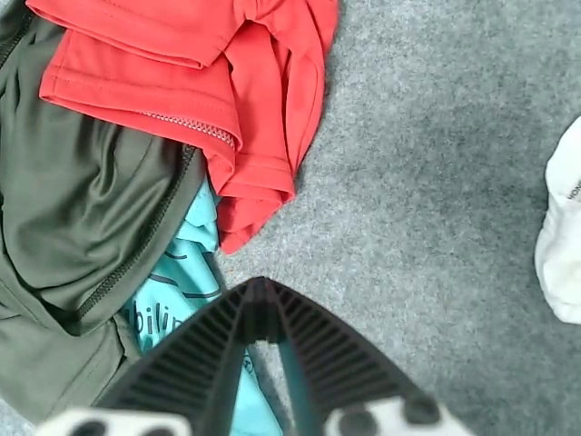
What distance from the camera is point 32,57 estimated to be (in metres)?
0.21

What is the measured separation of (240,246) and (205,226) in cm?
2.6

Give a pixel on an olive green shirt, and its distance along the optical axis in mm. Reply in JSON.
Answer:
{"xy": [82, 209], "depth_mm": 230}

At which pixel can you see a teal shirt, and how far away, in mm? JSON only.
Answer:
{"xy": [182, 290], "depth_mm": 245}

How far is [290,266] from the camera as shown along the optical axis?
0.842ft

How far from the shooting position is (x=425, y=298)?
0.25 metres

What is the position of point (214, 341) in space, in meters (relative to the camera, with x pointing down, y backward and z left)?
(0.030, -0.100, 0.018)

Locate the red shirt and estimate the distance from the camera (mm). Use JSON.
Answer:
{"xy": [182, 54], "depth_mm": 214}

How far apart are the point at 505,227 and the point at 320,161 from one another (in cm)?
11.6

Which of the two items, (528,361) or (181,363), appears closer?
(181,363)

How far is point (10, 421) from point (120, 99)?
23.6cm

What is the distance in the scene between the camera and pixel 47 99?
0.21 m

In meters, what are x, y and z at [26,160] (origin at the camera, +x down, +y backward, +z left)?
(-0.030, -0.214, 0.137)

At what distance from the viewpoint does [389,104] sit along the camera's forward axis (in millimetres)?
246

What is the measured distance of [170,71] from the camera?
0.712 feet

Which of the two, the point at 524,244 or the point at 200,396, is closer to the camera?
the point at 200,396

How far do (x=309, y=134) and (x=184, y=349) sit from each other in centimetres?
16.7

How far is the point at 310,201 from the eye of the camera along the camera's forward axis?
254 mm

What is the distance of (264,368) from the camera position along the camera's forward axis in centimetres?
26.0

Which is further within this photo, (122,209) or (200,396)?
(122,209)
